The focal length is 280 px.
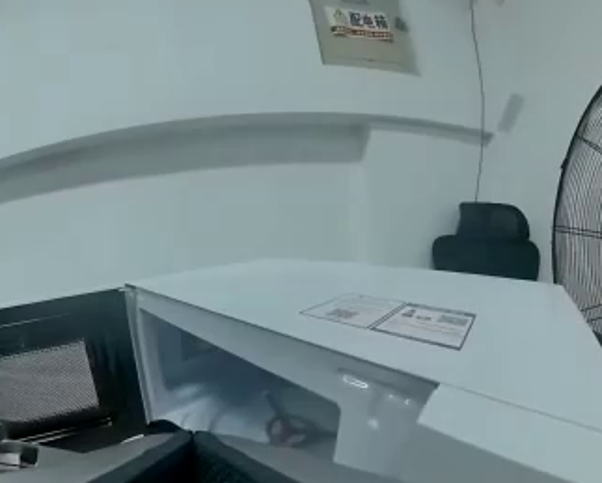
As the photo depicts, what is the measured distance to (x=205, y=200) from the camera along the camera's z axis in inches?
44.34

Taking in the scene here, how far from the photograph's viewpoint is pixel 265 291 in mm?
250

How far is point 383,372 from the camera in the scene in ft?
0.386

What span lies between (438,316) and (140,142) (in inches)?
47.73

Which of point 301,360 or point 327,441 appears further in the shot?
point 327,441

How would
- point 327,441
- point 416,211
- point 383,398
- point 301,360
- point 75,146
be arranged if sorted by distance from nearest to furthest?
point 383,398, point 301,360, point 327,441, point 75,146, point 416,211

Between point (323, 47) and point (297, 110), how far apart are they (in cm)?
32.9

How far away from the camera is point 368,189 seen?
1300 millimetres

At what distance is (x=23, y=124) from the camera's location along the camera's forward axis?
74.7 cm

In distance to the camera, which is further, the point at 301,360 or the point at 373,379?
the point at 301,360

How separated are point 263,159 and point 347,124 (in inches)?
15.24

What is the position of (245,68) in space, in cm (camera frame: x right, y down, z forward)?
(-16.6, -65.6, 100.4)

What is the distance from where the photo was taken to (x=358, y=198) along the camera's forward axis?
4.348ft

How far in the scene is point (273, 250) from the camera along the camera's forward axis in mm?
1225

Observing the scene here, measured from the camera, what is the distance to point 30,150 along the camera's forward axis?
765 millimetres

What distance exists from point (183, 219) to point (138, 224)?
0.195 m

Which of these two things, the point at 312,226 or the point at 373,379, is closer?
the point at 373,379

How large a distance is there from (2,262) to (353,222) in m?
1.676

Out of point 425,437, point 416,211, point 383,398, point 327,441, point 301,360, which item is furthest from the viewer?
point 416,211

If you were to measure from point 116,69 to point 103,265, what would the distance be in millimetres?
817

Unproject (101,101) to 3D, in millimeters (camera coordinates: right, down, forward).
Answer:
(-691, -573, 850)

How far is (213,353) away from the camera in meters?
0.424

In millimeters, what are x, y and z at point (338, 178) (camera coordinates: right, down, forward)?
(165, -273, 1289)
